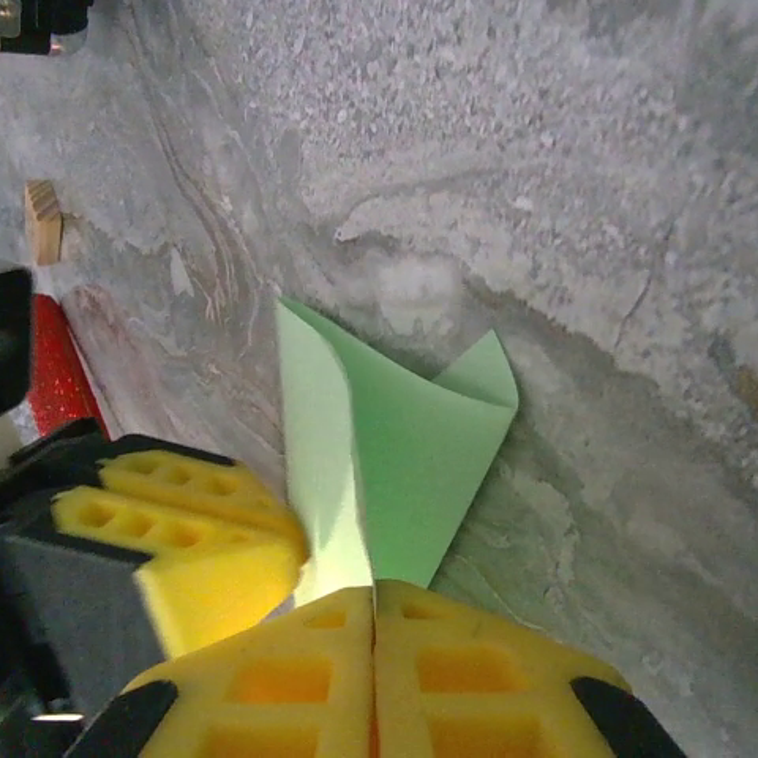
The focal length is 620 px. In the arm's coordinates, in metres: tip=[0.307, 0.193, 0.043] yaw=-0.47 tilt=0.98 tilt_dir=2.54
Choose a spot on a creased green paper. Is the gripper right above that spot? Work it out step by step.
Creased green paper: at (438, 458)
Spot straight below the gripper: (514, 545)
Error right in the picture: about -0.015 m
Error up in the picture: about 0.012 m
Picture right, in the arm's axes = (cos(yaw), sin(yaw)) = (cos(-0.47), sin(-0.47)) = (0.892, -0.453)
Picture up, in the arm's axes = (-sin(yaw), cos(yaw)) = (0.453, 0.892)
Move = error right * picture right + error up * picture up = -0.015 * (0.892, -0.453) + 0.012 * (0.453, 0.892) = (-0.008, 0.017) m
Target = tip + move = (0.307, 0.193) + (-0.008, 0.017) = (0.299, 0.210) m
Distance to move = sqrt((-0.008)^2 + 0.017^2) = 0.019 m
Lined up (within 0.02 m)? 0.019 < 0.02, so yes
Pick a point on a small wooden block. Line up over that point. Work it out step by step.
Small wooden block: at (45, 220)
Spot straight below the gripper: (514, 545)
Error right in the picture: about -0.367 m
Error up in the picture: about 0.039 m
Picture right, in the arm's axes = (cos(yaw), sin(yaw)) = (cos(-0.47), sin(-0.47)) = (0.892, -0.453)
Picture up, in the arm's axes = (-sin(yaw), cos(yaw)) = (0.453, 0.892)
Move = error right * picture right + error up * picture up = -0.367 * (0.892, -0.453) + 0.039 * (0.453, 0.892) = (-0.310, 0.201) m
Target = tip + move = (0.307, 0.193) + (-0.310, 0.201) = (-0.003, 0.394) m
Distance to move = sqrt((-0.310)^2 + 0.201^2) = 0.369 m
Lined up to begin with (within 0.02 m)? 0.369 >= 0.02, so no
